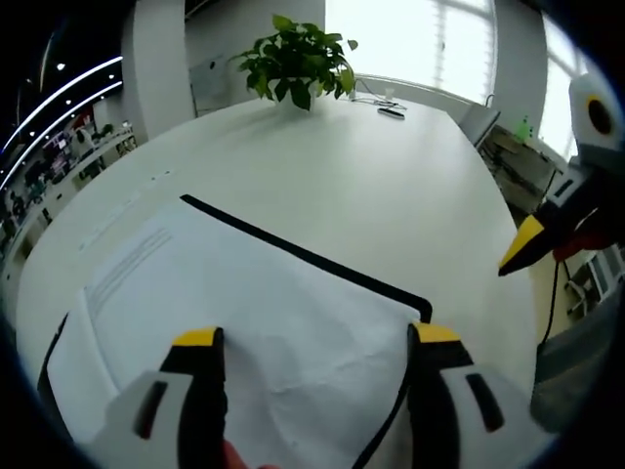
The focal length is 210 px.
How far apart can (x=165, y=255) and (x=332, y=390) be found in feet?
0.60

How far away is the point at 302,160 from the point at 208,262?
21.9cm

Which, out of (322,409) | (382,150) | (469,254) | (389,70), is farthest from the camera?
(389,70)

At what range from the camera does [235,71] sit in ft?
6.41

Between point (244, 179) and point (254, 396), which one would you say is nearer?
point (254, 396)

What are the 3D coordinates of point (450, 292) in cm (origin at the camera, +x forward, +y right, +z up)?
(14.3, 11.5, -4.9)

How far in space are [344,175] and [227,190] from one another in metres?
0.16

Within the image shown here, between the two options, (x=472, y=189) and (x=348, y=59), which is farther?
(x=348, y=59)

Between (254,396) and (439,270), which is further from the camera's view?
(439,270)

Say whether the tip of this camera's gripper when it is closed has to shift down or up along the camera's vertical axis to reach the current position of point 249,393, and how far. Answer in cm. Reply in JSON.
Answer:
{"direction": "down", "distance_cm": 3.1}

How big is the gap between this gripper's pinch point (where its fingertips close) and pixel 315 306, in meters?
0.02

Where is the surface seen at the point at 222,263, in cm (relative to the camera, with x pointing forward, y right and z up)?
(15.5, -7.6, -2.3)

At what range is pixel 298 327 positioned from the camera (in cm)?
11.6

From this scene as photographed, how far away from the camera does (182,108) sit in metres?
1.87

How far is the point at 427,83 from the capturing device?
141.0 centimetres

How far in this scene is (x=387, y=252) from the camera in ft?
0.58

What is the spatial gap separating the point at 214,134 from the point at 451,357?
0.64 meters

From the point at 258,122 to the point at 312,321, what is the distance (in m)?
0.59

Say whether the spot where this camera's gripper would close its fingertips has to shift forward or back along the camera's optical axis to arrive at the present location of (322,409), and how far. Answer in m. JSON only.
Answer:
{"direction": "back", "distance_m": 0.036}

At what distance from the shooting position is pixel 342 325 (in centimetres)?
11.4

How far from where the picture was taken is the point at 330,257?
0.566 ft

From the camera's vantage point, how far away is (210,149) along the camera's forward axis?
38.1 centimetres

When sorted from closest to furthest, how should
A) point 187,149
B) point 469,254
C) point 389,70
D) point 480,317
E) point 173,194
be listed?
1. point 480,317
2. point 469,254
3. point 173,194
4. point 187,149
5. point 389,70

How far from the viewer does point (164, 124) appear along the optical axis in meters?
1.75

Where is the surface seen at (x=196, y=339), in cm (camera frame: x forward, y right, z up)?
(7.9, -5.8, -5.1)

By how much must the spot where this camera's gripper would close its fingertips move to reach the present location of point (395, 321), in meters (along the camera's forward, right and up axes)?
(0.000, 0.048, 0.003)

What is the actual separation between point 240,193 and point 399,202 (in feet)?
0.65
